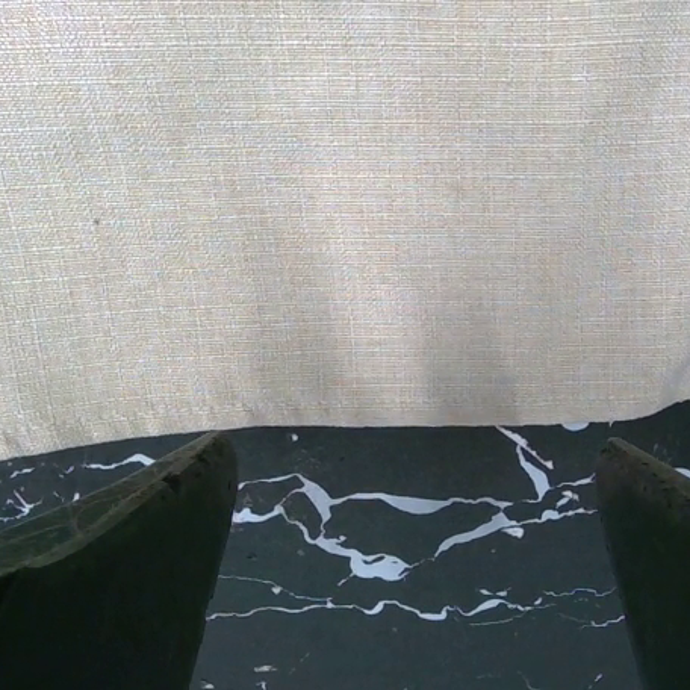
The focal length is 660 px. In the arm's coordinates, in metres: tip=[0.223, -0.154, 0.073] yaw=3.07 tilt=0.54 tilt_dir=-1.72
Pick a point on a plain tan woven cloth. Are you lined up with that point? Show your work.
Plain tan woven cloth: pixel (179, 215)
Spot straight below the gripper: (407, 369)
Offset right in the picture ≈ -0.064 m
Offset up in the picture ≈ 0.046 m
Picture right, in the arm's axes = (cos(yaw), sin(yaw)) = (cos(3.07), sin(3.07)) = (-0.997, 0.072)
Picture up, in the arm's axes = (-sin(yaw), cos(yaw)) = (-0.072, -0.997)
Move = offset right × picture right + offset up × picture up = -0.064 × (-0.997, 0.072) + 0.046 × (-0.072, -0.997) = (0.060, -0.050) m
Target = tip + move = (0.223, -0.154) + (0.060, -0.050) = (0.283, -0.204) m
Distance to move = √(0.060² + (-0.050)²) = 0.078 m
Lined up (within 0.02 m)? 0.078 ≥ 0.02, so no
